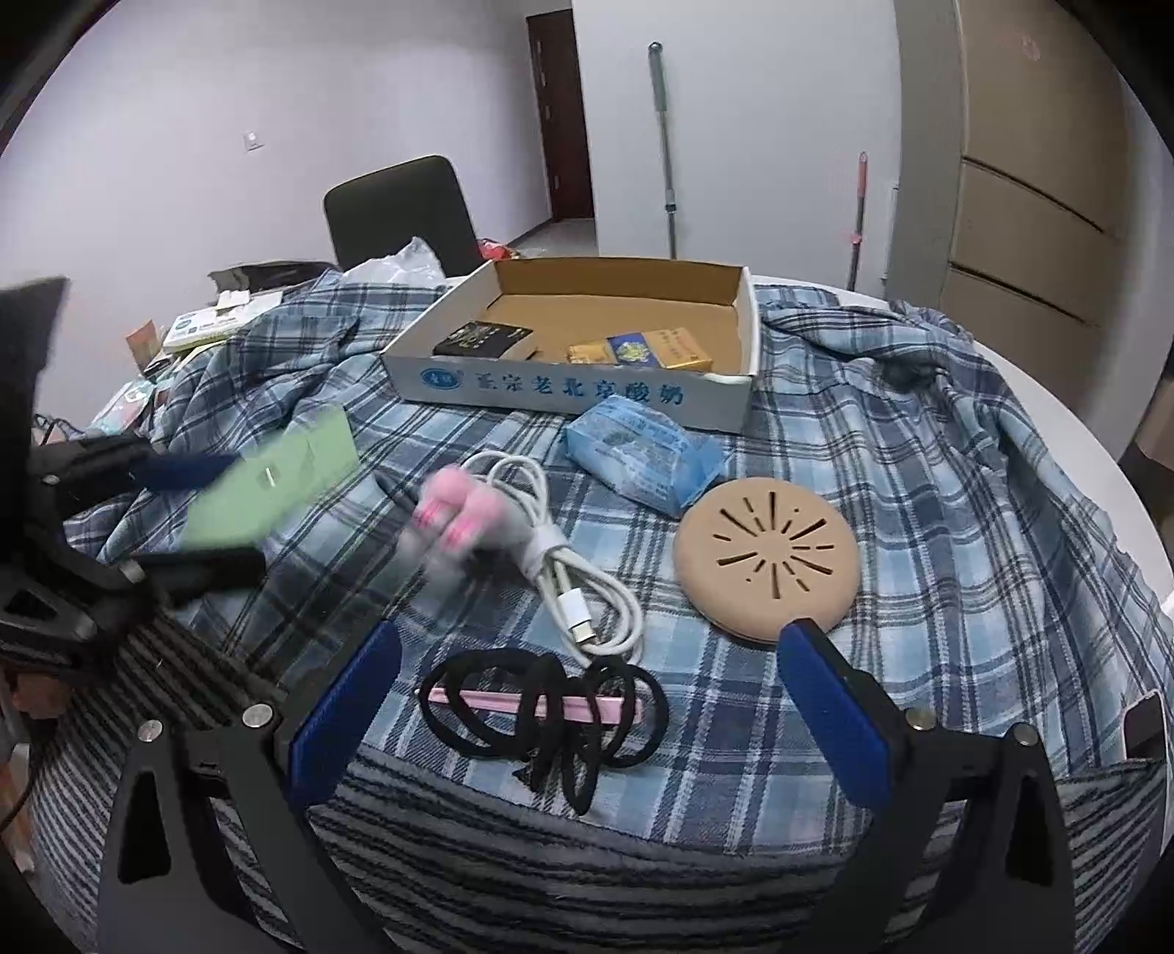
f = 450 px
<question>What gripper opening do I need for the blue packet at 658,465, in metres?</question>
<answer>0.044 metres.</answer>
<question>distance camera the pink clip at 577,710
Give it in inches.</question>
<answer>5.3 inches.</answer>
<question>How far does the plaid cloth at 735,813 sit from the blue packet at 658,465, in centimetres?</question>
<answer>15.0 centimetres.</answer>
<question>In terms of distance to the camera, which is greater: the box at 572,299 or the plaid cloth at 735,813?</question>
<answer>The box.</answer>
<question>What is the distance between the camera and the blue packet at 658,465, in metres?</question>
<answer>0.206 metres.</answer>
